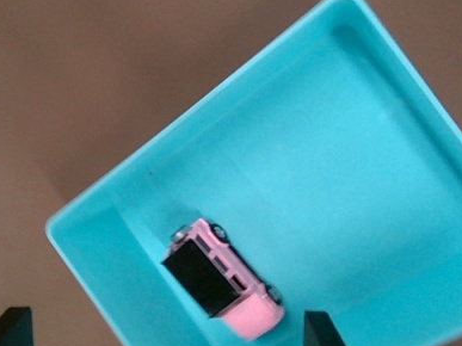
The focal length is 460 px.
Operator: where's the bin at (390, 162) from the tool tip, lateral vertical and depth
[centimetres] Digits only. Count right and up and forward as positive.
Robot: [17.6, 2.3, 23.8]
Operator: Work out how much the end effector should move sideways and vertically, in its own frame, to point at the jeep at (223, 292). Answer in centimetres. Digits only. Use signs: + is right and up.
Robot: [3.2, -9.4]
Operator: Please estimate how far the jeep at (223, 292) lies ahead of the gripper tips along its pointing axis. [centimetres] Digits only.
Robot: 23.8
